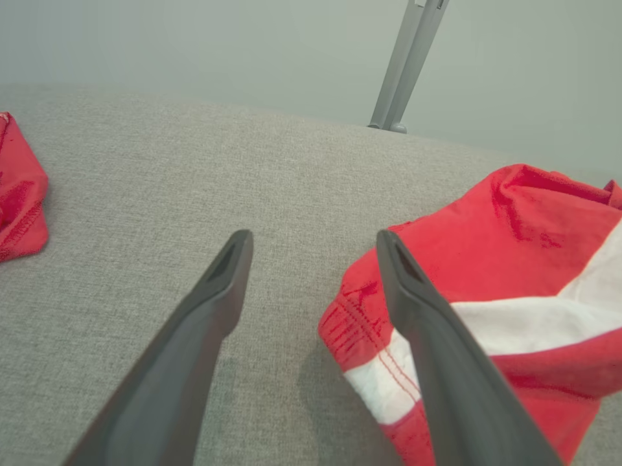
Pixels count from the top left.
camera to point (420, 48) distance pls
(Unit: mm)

588 mm.

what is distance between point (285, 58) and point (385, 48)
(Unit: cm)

18.8 cm.

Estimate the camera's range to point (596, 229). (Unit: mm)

176 mm.

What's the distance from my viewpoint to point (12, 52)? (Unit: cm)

57.2 cm.

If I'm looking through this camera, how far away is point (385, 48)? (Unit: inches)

22.8 in.

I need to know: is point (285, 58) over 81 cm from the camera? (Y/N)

N.

